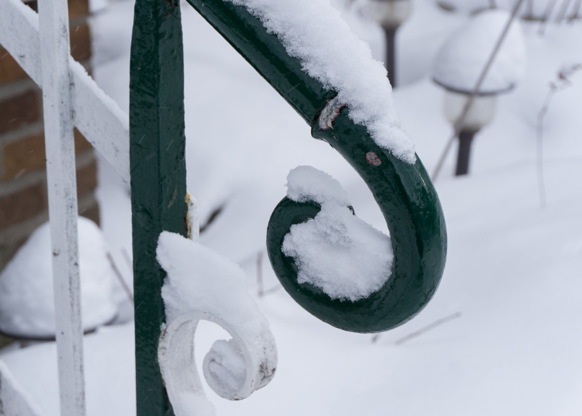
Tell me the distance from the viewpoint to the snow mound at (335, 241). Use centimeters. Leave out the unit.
50.4

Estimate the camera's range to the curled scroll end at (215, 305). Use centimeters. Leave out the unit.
52.0

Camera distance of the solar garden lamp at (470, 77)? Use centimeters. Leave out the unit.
145.0

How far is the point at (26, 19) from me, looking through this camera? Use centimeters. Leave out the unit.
54.9

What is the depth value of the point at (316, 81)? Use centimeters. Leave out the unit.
48.8

